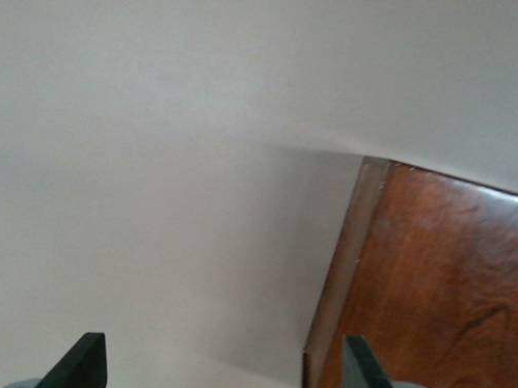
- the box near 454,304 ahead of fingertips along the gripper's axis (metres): 0.25
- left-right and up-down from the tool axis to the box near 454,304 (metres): right by 0.23 and down by 0.07
